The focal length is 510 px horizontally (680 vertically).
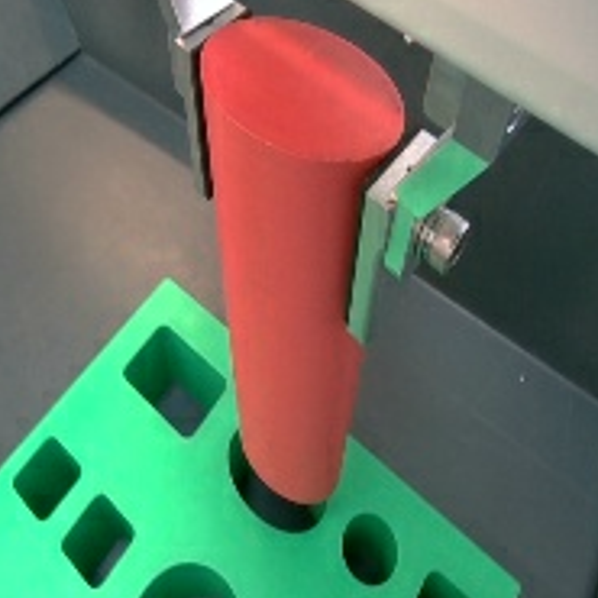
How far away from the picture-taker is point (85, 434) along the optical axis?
0.834 ft

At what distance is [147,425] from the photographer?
0.851ft

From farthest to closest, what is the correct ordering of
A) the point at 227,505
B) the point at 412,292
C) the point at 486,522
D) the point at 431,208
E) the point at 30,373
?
the point at 412,292, the point at 30,373, the point at 486,522, the point at 227,505, the point at 431,208

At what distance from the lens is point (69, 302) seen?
353mm

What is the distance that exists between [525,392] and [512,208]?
94mm

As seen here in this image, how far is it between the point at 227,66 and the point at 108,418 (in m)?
0.182

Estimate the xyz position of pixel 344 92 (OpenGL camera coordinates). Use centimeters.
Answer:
(1.1, 3.7, -12.5)

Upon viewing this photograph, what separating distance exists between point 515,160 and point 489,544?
0.550 feet

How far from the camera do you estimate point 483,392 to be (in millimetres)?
340

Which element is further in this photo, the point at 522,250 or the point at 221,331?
the point at 522,250

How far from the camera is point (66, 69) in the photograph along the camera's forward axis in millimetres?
486

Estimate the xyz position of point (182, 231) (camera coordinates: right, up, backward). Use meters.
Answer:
(-0.091, 0.040, -0.392)

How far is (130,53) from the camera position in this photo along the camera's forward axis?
457mm

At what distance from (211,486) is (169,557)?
3.2 cm

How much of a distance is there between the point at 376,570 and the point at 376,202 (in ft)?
0.678

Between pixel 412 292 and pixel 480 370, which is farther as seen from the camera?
pixel 412 292

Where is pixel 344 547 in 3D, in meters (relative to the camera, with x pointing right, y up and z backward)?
(0.024, -0.100, -0.267)

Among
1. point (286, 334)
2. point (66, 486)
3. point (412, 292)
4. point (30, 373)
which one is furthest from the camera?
point (412, 292)

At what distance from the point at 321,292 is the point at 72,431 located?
0.591 feet

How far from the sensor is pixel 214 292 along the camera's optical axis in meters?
0.365

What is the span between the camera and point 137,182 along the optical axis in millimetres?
415

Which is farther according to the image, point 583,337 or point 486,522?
point 583,337

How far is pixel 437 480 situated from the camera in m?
0.308
